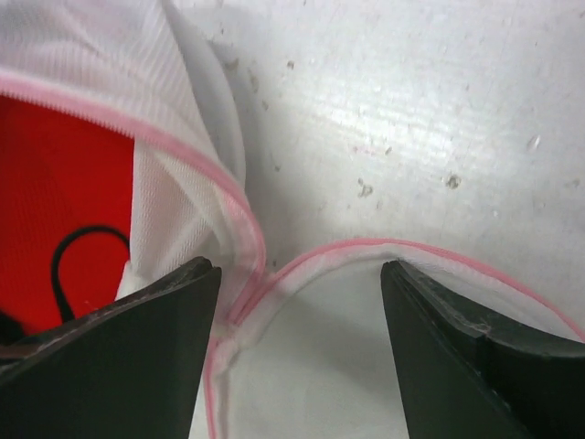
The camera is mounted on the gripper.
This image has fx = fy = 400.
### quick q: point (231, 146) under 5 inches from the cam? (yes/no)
No

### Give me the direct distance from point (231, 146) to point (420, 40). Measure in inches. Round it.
I'd say 4 inches.

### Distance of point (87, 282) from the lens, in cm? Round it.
Roughly 17 centimetres.

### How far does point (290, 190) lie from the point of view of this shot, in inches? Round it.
Somewhere near 8 inches.

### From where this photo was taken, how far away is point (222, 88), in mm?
184 millimetres or so.

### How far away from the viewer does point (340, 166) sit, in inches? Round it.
7 inches or so.

